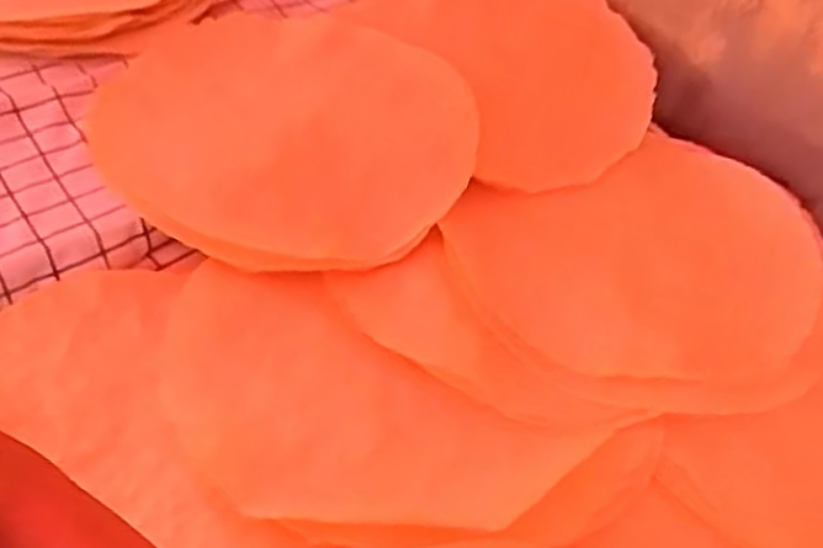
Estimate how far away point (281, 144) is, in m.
0.797
